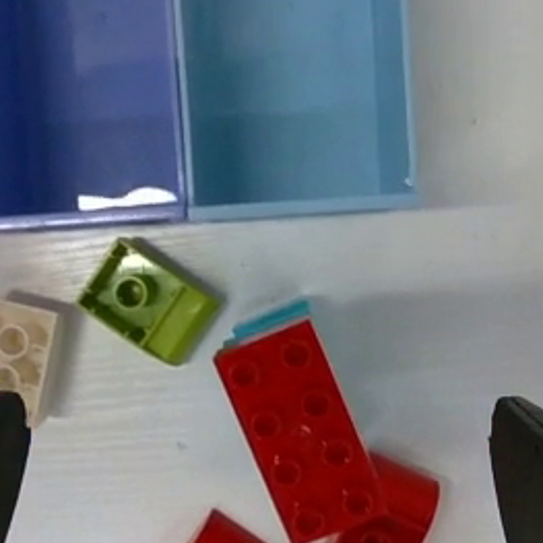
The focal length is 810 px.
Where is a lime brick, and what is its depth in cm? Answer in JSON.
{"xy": [141, 296], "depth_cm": 32.6}
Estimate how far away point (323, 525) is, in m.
0.239
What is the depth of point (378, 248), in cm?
33.1
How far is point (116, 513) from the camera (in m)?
0.342
